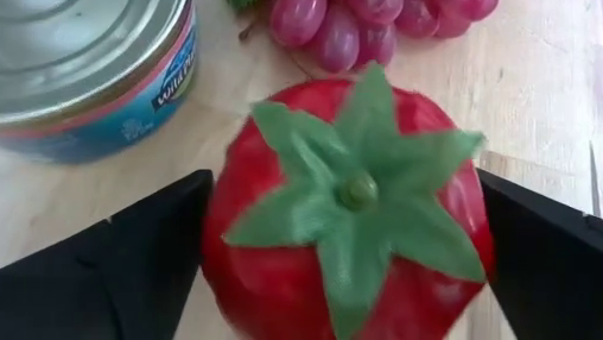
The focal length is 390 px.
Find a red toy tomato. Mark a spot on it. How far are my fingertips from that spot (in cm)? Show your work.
Where the fingertips would meet: pixel (344, 188), depth ≈ 10.9 cm
Red toy tomato: pixel (275, 278), depth ≈ 6.7 cm
Forward = object depth - fingertip depth = 6.7 - 10.9 = -4.2 cm
Right of the fingertips ≈ -1.6 cm
Down from the fingertips ≈ 0.8 cm
Straight-line distance = √(forward² + right² + down²) = √((-4.2)² + (-1.6)² + 0.8²) = 4.6 cm
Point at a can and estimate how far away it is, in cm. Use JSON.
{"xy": [62, 11], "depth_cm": 9.7}
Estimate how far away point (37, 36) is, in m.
0.094
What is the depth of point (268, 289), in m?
0.067
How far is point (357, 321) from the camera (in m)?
0.063
